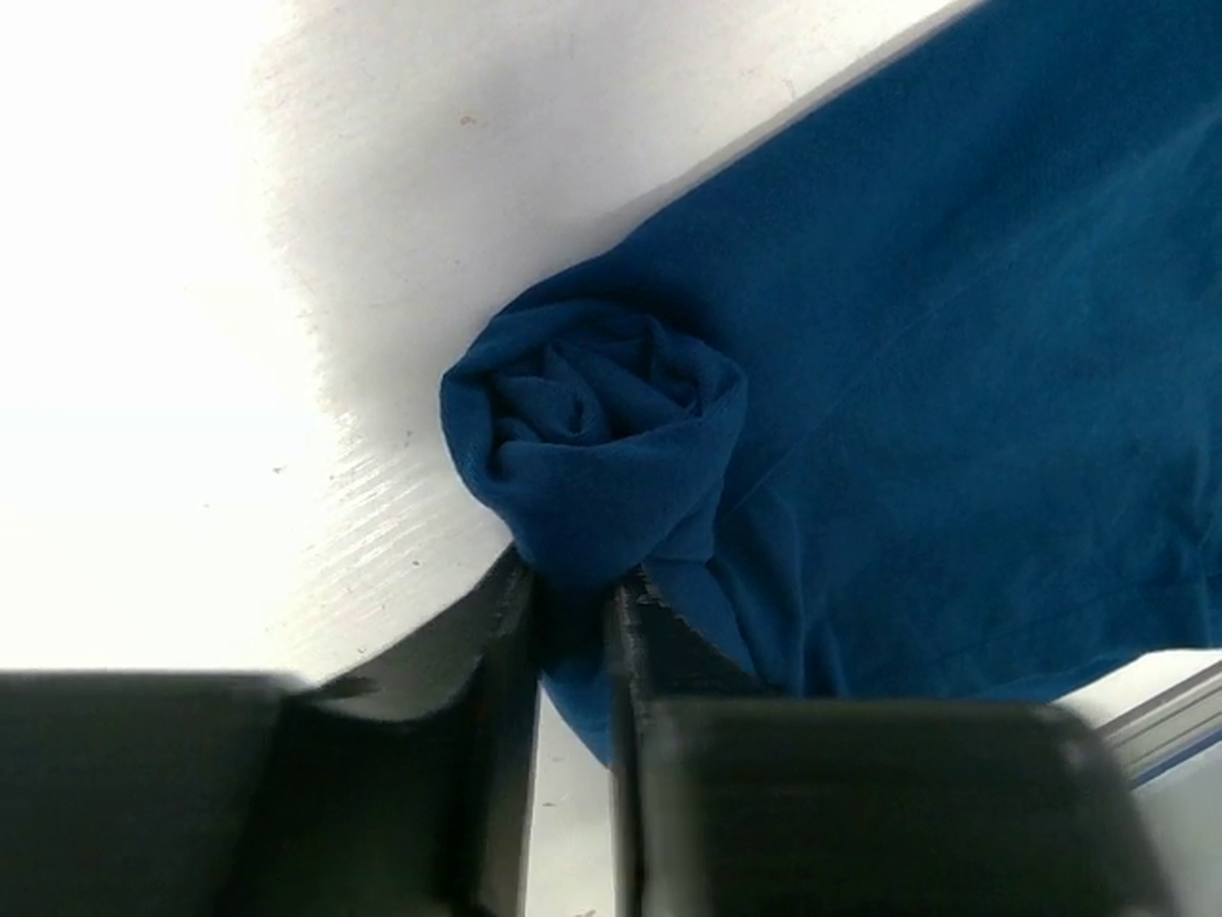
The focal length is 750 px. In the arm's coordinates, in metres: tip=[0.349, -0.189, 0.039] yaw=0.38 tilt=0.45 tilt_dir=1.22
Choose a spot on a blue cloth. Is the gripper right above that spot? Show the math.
Blue cloth: pixel (884, 396)
Spot straight below the gripper: (578, 552)
Error right in the picture ≈ 0.083 m
Error up in the picture ≈ 0.013 m
Picture right, in the arm's axes = (cos(yaw), sin(yaw)) = (cos(0.38), sin(0.38)) = (0.929, 0.371)
Picture up, in the arm's axes = (-sin(yaw), cos(yaw)) = (-0.371, 0.929)
Move = error right × picture right + error up × picture up = 0.083 × (0.929, 0.371) + 0.013 × (-0.371, 0.929) = (0.072, 0.043) m
New position = tip + move = (0.349, -0.189) + (0.072, 0.043) = (0.421, -0.146) m
Distance to move = √(0.072² + 0.043²) = 0.084 m
Lined up (within 0.02 m)? 0.084 ≥ 0.02, so no
